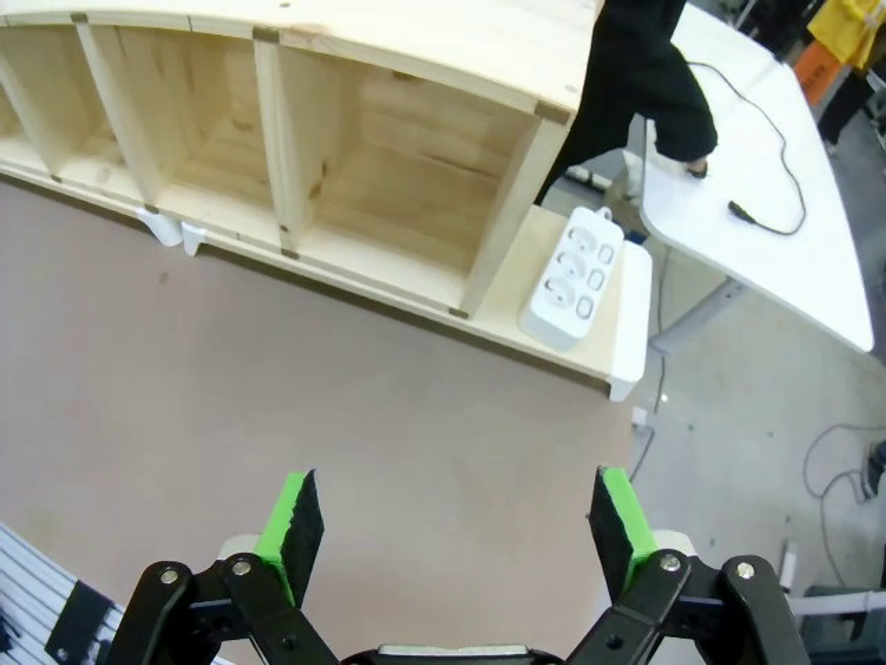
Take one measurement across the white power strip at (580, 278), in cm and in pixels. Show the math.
True span ≈ 6.9 cm
Edge pixels: (548, 262), (604, 290)
Span in the image = √((604 - 548)² + (290 - 262)²) = 63 px
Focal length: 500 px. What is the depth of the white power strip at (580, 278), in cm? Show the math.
Depth = focal length · true span / span in the image = 500 · 6.9 / 63 = 54.8 cm
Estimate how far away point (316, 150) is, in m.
0.44
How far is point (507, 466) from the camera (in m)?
0.52
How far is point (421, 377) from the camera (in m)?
0.55
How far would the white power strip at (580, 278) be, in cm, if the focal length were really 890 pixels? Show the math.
Depth = focal length · true span / span in the image = 890 · 6.9 / 63 = 97.5 cm
